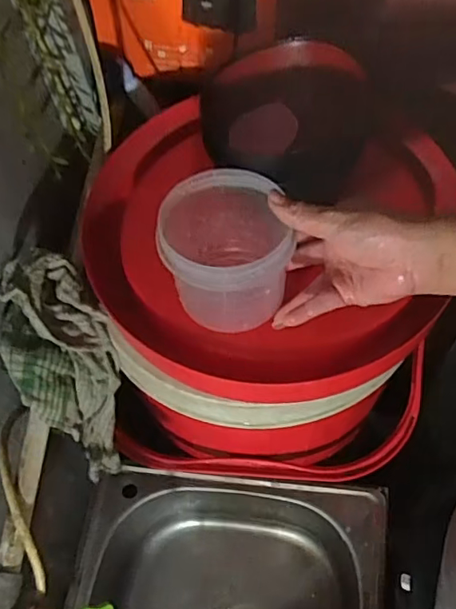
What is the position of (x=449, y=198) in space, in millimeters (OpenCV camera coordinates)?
(248, -104, 638)

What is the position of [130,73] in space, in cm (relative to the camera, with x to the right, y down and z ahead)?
(-12.2, -27.5, 80.3)

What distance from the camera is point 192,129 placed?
0.710 metres

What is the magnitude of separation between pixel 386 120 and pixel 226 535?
61.5 cm

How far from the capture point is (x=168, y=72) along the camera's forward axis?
811 mm

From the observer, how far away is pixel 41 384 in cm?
54.9

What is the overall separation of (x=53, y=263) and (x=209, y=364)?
0.647 feet

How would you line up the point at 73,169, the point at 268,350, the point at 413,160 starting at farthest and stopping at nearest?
the point at 73,169
the point at 413,160
the point at 268,350

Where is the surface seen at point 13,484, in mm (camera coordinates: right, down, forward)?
(-205, 178, 505)

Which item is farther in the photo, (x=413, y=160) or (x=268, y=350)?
(x=413, y=160)

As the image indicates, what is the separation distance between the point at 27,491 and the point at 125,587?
33.8 centimetres

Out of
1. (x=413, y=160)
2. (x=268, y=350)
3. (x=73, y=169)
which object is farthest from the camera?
(x=73, y=169)

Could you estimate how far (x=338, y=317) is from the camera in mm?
510

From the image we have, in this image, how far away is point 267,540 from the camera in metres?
0.785

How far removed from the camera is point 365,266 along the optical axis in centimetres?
44.0

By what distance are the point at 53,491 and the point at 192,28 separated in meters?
0.609

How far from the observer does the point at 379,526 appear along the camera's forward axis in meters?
0.659

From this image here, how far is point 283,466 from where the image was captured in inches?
25.31

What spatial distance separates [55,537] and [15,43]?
56.2 cm

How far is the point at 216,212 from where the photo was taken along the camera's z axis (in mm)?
561

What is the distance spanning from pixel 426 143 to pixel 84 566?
0.666 meters
